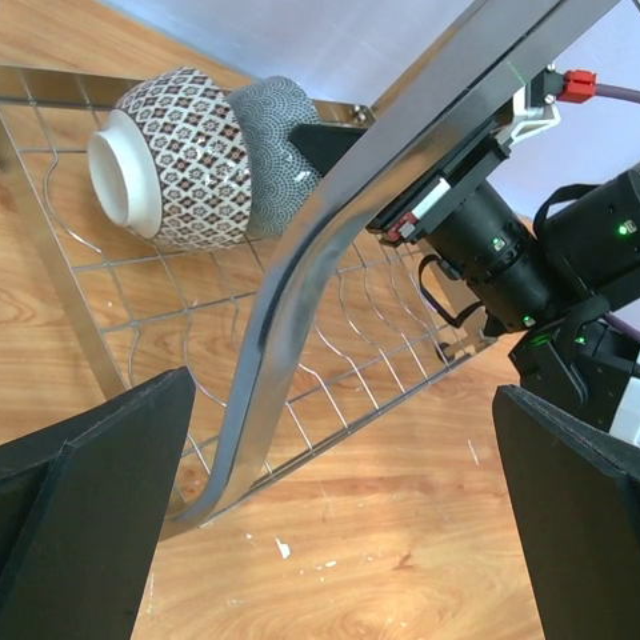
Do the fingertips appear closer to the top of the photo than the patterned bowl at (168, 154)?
No
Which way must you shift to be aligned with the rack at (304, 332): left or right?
Left
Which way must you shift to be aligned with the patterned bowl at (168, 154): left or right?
Left
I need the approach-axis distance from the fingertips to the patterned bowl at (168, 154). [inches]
6.6 inches
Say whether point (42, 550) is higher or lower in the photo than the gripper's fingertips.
Lower
